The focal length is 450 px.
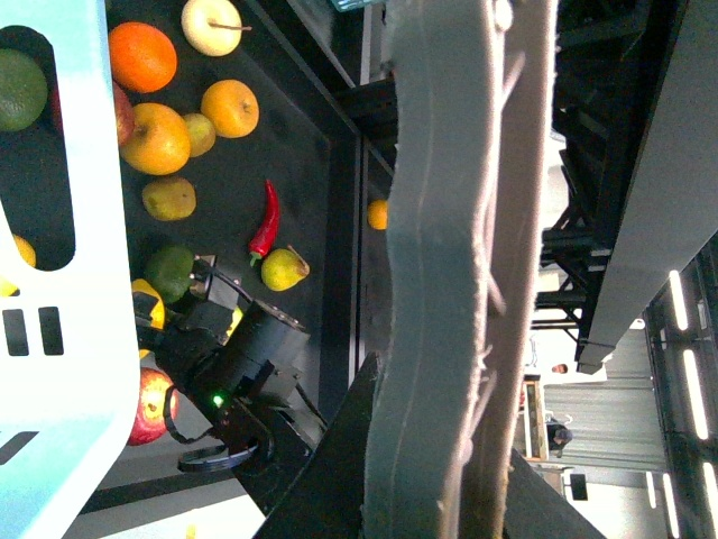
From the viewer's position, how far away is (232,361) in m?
0.367

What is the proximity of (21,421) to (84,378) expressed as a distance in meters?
0.035

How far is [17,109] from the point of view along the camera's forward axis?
39.0 centimetres

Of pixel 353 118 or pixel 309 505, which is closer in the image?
pixel 309 505

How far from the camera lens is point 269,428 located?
0.332 meters

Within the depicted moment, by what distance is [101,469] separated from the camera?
0.690 feet

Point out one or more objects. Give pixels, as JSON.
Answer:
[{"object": "handle", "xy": [436, 280]}]

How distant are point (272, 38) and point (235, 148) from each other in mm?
201

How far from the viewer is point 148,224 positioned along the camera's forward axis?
0.555 m

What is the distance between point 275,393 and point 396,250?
0.330 metres

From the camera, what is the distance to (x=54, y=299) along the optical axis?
235 millimetres

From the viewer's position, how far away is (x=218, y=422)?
35.2 centimetres

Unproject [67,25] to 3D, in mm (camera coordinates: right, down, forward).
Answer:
(-136, -116, 207)

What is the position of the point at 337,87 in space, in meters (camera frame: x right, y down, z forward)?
(-0.049, -0.427, 1.019)

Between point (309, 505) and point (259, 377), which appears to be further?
point (259, 377)

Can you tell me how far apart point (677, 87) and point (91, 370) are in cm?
41.1

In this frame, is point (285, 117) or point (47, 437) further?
point (285, 117)

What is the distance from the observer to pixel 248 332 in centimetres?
37.4
